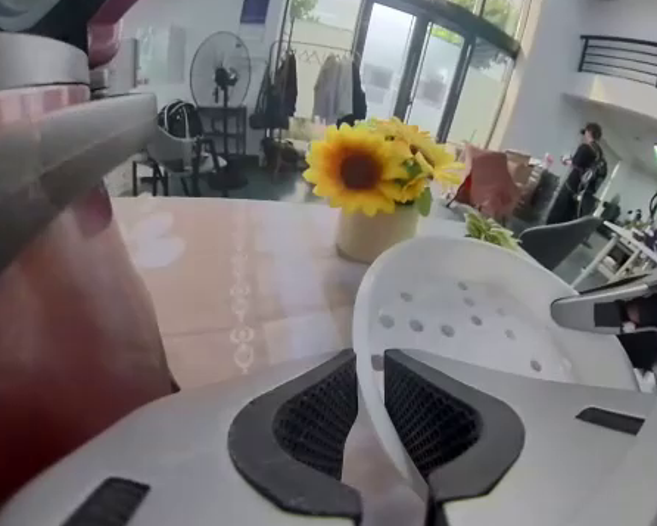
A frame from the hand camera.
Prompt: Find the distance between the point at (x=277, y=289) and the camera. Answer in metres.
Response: approximately 0.220 m

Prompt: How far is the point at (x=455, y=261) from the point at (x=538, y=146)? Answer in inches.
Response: approximately 187.4 in

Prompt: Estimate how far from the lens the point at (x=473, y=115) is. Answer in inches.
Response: approximately 102.2 in

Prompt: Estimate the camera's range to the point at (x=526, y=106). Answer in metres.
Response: approximately 2.182 m

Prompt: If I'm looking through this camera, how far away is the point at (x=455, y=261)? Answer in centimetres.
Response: approximately 14.0 cm

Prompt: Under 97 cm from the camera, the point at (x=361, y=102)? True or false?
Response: false

